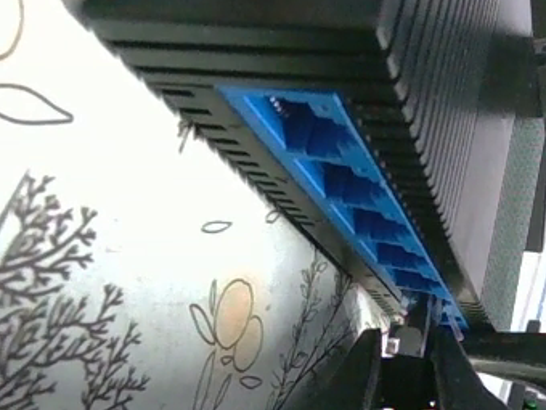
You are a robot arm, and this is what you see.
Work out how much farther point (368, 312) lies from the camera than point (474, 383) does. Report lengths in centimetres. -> 5.0 cm
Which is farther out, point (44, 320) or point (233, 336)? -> Point (233, 336)
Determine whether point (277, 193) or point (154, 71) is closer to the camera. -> Point (154, 71)
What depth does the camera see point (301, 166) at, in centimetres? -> 8.5 cm
